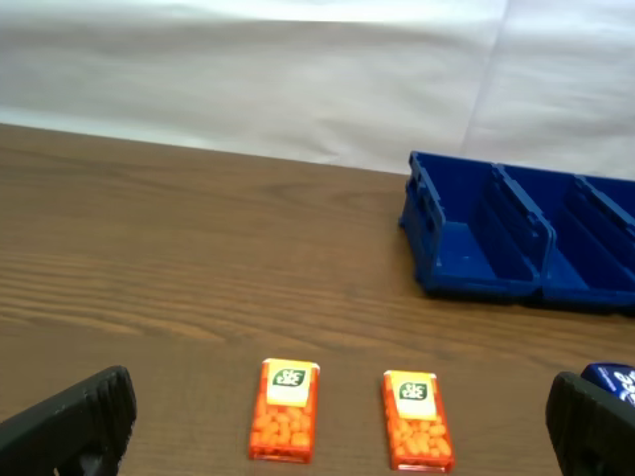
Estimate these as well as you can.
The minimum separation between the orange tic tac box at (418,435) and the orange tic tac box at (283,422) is 4 centimetres.
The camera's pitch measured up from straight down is 57 degrees.
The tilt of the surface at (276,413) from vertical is 83 degrees.
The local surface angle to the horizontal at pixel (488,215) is 87 degrees.
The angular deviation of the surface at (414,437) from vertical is 84 degrees.
